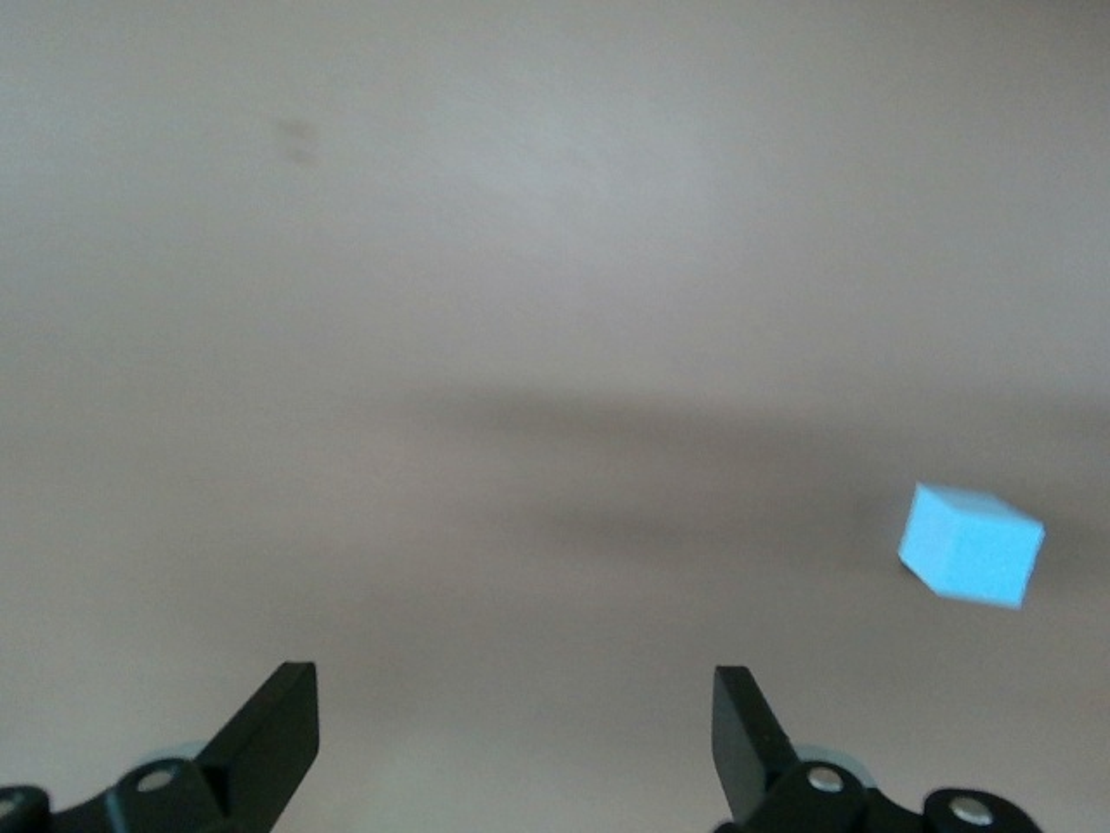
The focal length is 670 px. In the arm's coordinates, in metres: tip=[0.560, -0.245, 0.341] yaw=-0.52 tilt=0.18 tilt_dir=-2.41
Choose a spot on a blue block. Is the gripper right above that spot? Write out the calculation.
Blue block: pixel (968, 545)
Where the gripper would land: (572, 388)
Offset right in the picture ≈ 0.278 m
Offset up in the picture ≈ -0.103 m
Picture right, in the arm's axes = (cos(yaw), sin(yaw)) = (cos(-0.52), sin(-0.52)) = (0.868, -0.497)
Picture up, in the arm's axes = (-sin(yaw), cos(yaw)) = (0.497, 0.868)
Move = offset right · picture right + offset up · picture up = 0.278 · (0.868, -0.497) + (-0.103) · (0.497, 0.868) = (0.190, -0.228) m
Goal = tip + move = (0.560, -0.245) + (0.190, -0.228) = (0.750, -0.473) m
Distance to move = √(0.190² + (-0.228)²) = 0.297 m
Lined up (within 0.02 m)? 0.297 ≥ 0.02, so no
